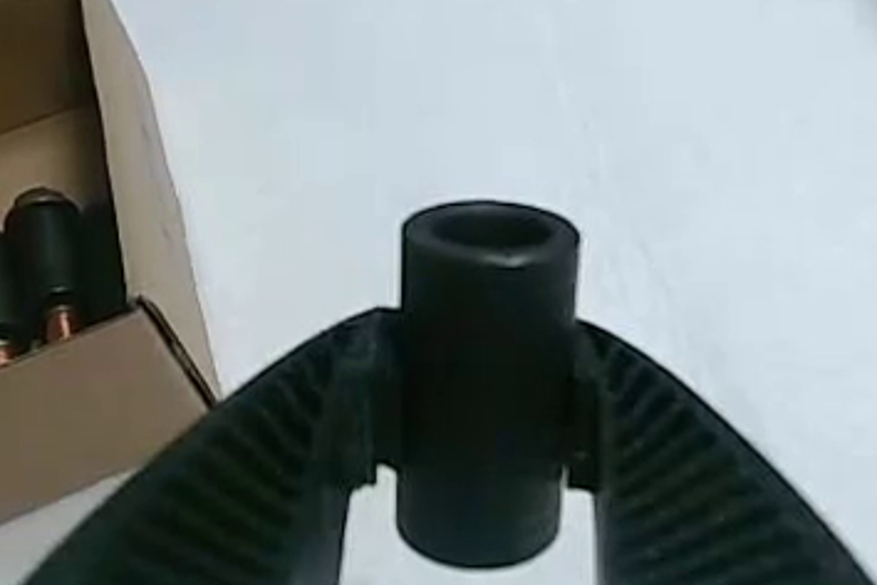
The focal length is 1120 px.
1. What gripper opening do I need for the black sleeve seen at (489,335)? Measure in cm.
2.0 cm.
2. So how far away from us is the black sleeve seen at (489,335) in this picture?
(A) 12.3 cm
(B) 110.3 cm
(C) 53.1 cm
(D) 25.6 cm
A
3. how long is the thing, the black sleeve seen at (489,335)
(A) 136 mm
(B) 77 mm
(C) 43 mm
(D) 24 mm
C
